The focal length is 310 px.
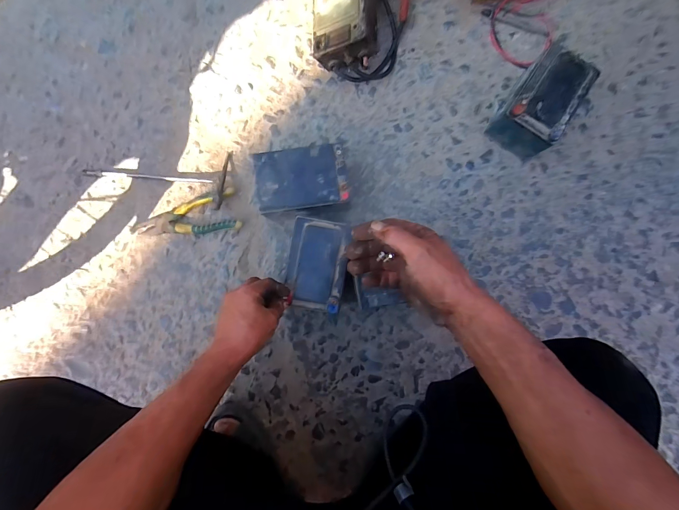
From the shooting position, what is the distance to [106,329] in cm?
60.4

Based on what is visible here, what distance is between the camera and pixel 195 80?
2.005ft

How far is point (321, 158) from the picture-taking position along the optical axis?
1.660 feet

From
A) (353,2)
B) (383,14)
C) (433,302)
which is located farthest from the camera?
(383,14)

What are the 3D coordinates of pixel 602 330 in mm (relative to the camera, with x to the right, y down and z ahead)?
(518, 149, 620)

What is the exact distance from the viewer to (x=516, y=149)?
589mm

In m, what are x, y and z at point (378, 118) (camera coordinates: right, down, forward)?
(0.075, -0.261, 0.603)

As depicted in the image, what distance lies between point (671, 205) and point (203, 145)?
90.9 cm

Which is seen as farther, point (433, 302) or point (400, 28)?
point (400, 28)

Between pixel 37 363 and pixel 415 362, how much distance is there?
722 millimetres

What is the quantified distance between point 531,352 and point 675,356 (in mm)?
591

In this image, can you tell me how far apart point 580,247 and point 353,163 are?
466mm

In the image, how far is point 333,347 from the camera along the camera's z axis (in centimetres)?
59.5

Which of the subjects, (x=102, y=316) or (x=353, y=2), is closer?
(x=353, y=2)

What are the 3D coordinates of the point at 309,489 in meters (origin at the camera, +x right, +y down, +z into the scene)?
(-0.056, 0.441, 0.593)

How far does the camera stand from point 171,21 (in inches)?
24.20

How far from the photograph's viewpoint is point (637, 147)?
604 millimetres

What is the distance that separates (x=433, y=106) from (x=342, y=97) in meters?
0.175

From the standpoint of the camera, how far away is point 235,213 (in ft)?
1.981

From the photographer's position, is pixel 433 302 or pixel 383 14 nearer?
pixel 433 302

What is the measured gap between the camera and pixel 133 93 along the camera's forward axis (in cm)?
61.7

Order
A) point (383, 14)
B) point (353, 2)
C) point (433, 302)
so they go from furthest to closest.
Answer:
point (383, 14), point (353, 2), point (433, 302)

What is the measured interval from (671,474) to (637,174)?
58.4cm
